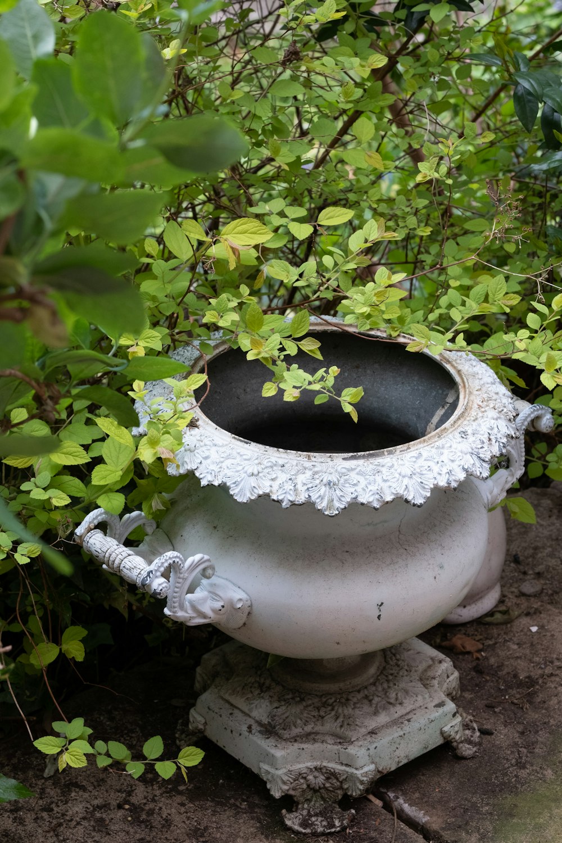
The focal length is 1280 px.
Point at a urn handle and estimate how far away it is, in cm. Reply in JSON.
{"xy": [170, 563], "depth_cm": 133.3}
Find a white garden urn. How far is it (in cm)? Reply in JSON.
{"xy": [332, 559], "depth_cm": 139.1}
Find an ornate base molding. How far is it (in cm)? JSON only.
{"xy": [329, 726], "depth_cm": 154.1}
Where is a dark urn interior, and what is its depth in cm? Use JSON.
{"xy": [324, 425], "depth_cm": 169.9}
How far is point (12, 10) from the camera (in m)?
0.881
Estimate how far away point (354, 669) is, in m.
1.604
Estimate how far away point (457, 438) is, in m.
1.373
